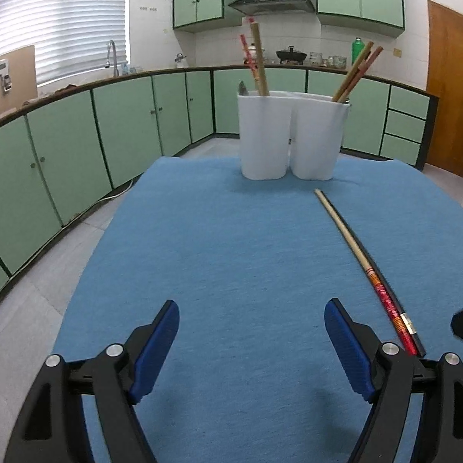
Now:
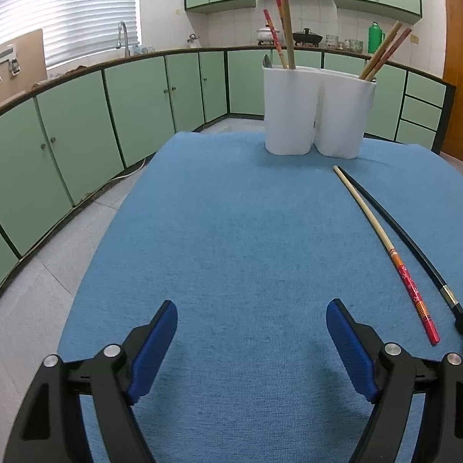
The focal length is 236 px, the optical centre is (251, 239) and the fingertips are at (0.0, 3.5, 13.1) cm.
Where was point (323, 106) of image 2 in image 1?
[297, 129]
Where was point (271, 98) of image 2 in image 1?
[245, 125]
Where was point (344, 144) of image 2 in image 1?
[319, 167]
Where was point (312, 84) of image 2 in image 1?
[284, 109]
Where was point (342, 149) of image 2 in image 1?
[317, 172]
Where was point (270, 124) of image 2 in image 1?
[244, 150]
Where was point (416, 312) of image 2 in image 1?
[393, 327]
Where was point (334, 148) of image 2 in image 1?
[309, 171]
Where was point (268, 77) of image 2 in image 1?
[242, 104]
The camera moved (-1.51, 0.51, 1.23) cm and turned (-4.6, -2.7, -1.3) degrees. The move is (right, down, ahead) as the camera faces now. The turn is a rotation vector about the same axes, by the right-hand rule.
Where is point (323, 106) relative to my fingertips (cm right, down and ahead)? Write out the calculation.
In image 1: (297, 129)
Lens distortion: too large to triangulate
Depth by eye ≈ 25.6 cm
Right of the camera ≈ 9.2 cm
Down from the camera ≈ -17.0 cm
Offset = (right, down, depth) − fingertips = (9.2, -17.0, 25.6) − (0.0, 3.5, 13.1) = (9.2, -20.5, 12.5) cm
Between the fingers? no
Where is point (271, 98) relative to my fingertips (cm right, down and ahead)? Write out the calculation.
In image 1: (245, 125)
Lens distortion: too large to triangulate
Depth by eye ≈ 25.1 cm
Right of the camera ≈ 2.5 cm
Down from the camera ≈ -17.2 cm
Offset = (right, down, depth) − fingertips = (2.5, -17.2, 25.1) − (0.0, 3.5, 13.1) = (2.5, -20.7, 12.0) cm
Between the fingers? no
